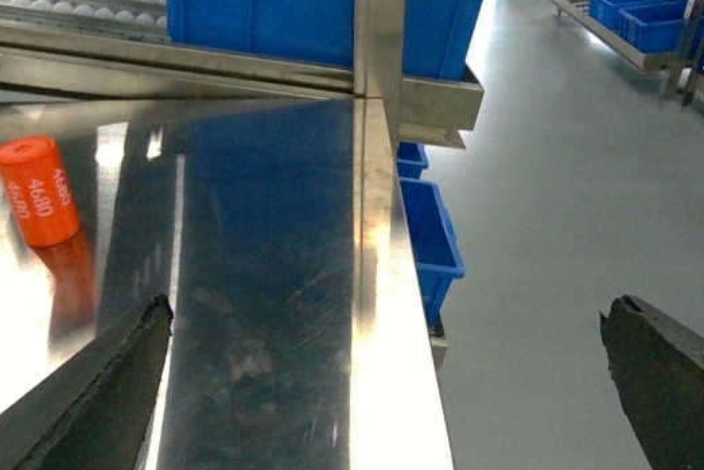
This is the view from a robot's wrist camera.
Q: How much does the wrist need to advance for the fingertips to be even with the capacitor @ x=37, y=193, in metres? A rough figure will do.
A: 0.29
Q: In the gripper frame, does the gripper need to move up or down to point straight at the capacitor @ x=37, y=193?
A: down
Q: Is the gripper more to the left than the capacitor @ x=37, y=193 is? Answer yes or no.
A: No.
